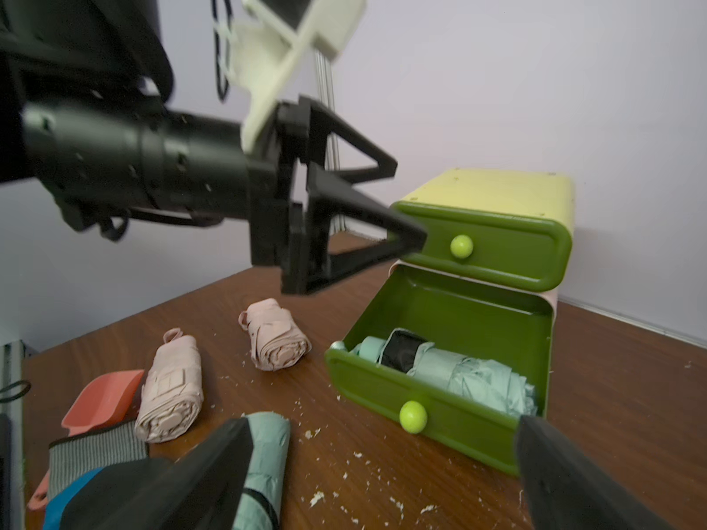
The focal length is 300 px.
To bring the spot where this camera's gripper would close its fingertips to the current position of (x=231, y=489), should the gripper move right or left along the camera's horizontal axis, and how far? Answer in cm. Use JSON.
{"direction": "left", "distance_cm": 4.1}

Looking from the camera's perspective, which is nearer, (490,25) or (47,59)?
(47,59)

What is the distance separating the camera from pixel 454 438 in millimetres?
257

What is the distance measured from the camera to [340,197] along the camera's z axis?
15.6 cm

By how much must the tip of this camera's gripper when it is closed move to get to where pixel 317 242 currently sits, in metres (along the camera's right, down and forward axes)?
(-0.024, -0.063, 0.074)

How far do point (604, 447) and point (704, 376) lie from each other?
0.705ft

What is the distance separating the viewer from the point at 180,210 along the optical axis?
0.605ft

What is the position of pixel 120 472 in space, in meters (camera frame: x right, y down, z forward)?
(-0.246, 0.205, 0.324)

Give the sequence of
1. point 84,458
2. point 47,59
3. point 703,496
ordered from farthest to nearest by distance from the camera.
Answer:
point 84,458 → point 703,496 → point 47,59

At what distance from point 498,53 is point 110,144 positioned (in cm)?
59.3

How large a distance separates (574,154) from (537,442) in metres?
0.562

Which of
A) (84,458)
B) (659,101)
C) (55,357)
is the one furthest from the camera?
(55,357)

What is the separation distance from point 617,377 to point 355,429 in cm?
36.6

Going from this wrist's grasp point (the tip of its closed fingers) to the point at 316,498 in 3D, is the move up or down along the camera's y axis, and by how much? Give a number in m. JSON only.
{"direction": "down", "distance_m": 0.170}

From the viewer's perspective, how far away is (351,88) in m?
0.767

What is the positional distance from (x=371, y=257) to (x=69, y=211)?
17.7 centimetres

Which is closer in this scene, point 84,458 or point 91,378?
point 84,458

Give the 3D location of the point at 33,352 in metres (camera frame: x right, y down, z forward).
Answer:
(-0.605, 0.155, 0.589)

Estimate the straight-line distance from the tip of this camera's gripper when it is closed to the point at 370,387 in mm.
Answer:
200

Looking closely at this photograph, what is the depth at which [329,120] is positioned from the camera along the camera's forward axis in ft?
0.703

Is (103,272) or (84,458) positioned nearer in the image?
(84,458)

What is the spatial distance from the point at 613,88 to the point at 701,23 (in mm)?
94

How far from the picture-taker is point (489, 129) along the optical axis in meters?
0.563

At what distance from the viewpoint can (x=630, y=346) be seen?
442 millimetres

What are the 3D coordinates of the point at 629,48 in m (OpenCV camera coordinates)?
(0.386, -0.283, 0.397)

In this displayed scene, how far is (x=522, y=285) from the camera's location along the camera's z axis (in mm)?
287

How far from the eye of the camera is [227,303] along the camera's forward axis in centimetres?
66.6
